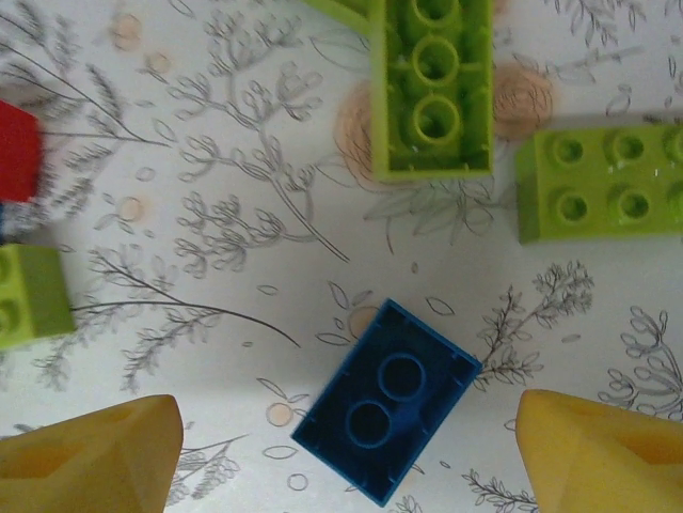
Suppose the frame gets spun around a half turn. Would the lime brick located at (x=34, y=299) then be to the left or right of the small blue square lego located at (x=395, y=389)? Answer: Right.
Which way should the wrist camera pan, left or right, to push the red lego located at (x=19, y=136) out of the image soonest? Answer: Right.
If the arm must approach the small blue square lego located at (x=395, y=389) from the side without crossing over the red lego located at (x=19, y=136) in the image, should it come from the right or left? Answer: Right.
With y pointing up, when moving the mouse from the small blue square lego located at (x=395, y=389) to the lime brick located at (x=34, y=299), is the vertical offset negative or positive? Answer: Positive.
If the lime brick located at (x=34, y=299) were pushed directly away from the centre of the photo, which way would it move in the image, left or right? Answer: Left.
